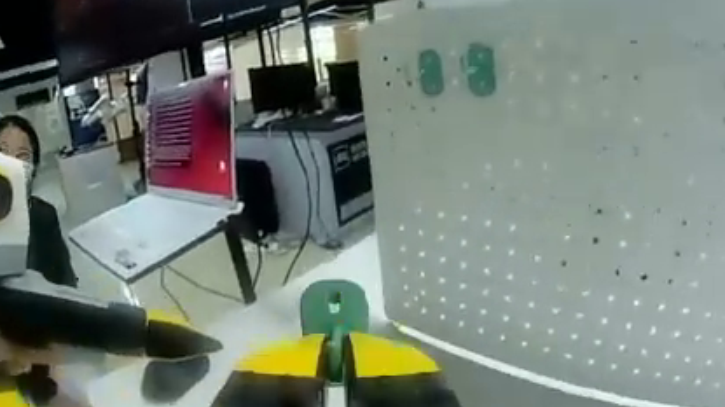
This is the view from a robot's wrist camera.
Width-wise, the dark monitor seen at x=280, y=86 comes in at 0.37 metres.
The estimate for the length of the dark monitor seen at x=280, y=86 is 0.53 metres.
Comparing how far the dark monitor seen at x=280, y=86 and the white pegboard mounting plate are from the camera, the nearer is the white pegboard mounting plate.
